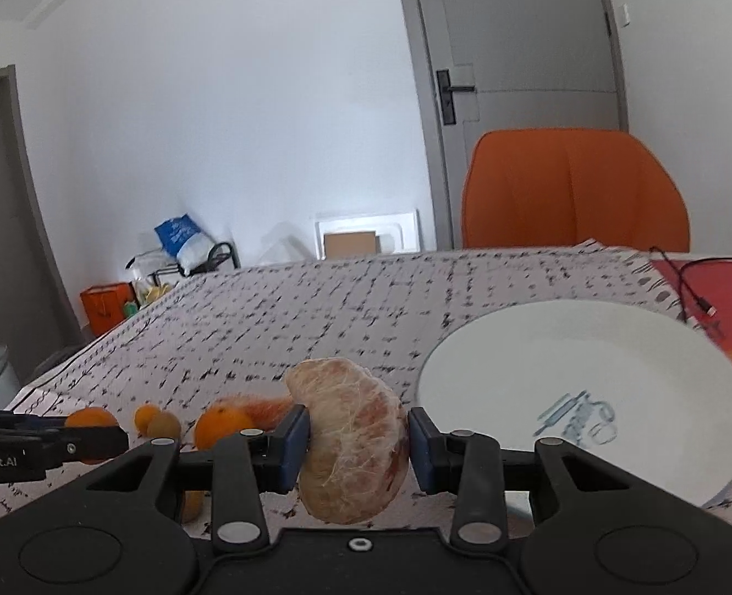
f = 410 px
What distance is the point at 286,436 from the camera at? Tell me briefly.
Looks like 10 cm.
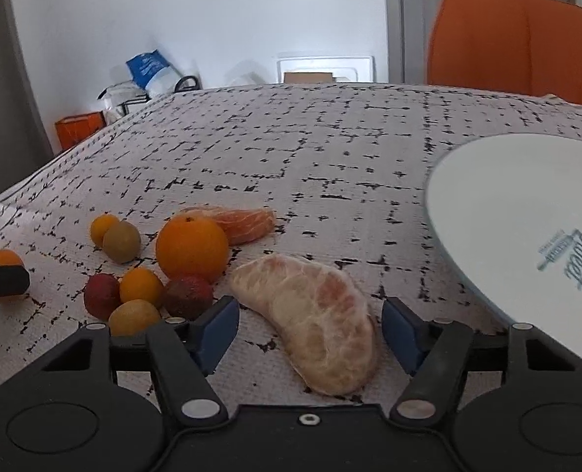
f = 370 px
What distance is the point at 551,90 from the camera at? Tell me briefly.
Looks like 56 cm.
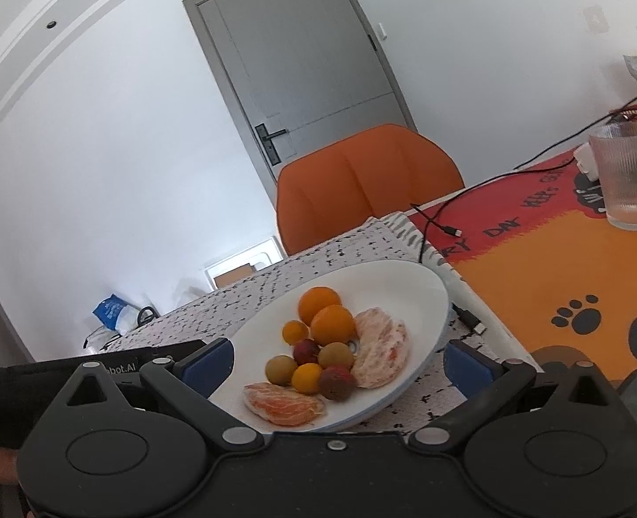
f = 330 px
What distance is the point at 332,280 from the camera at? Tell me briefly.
Looks like 33 cm.
